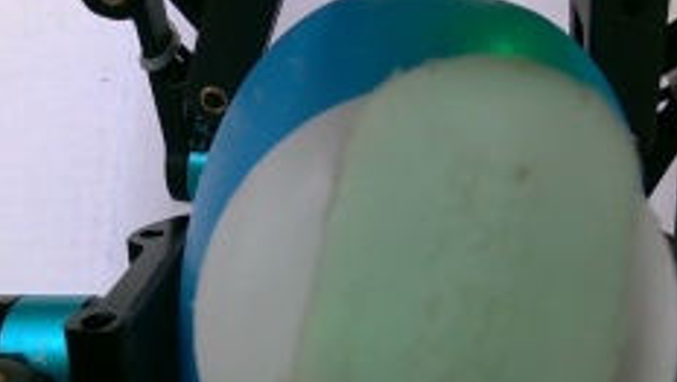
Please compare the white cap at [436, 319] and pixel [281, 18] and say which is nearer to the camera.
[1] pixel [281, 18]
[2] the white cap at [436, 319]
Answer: 2
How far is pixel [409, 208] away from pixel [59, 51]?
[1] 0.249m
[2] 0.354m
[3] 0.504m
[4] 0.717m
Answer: 2
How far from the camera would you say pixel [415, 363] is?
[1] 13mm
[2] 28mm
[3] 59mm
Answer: 3
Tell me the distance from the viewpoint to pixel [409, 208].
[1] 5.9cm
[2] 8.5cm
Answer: 1
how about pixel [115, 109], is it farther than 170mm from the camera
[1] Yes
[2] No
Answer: 1
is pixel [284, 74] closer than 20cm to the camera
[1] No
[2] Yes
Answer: 2
